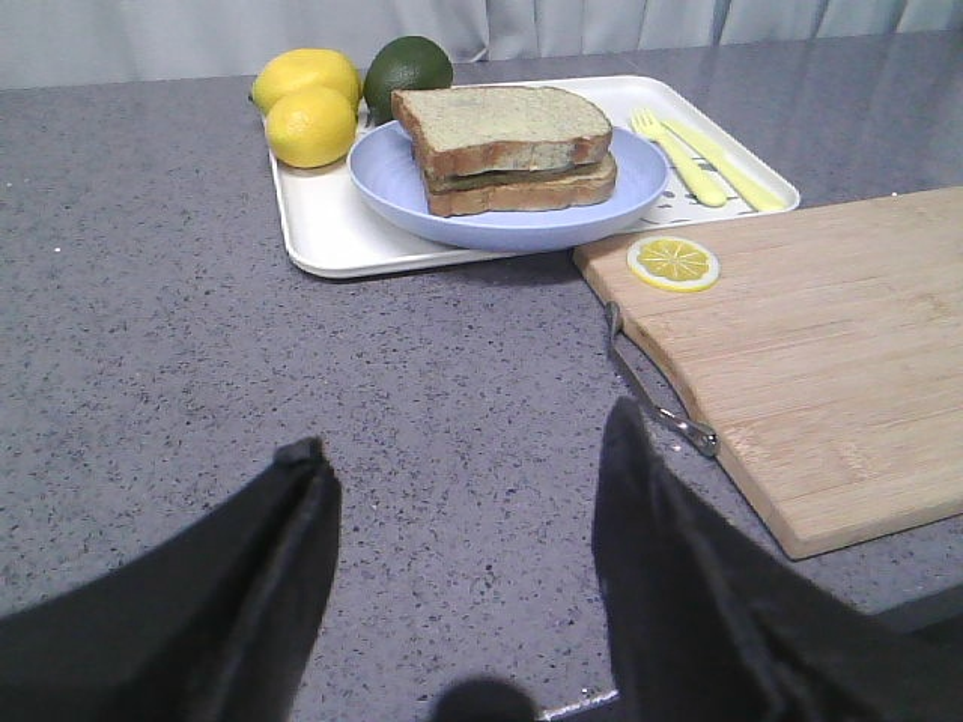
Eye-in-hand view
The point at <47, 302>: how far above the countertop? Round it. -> 0 centimeters
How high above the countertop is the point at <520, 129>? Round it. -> 7 centimeters
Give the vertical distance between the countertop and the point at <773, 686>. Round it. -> 21 centimeters
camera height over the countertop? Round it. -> 28 centimeters
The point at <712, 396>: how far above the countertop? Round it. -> 2 centimeters
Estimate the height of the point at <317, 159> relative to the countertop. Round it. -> 2 centimeters
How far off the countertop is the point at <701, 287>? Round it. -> 2 centimeters
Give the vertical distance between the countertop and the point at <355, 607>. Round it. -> 0 centimeters
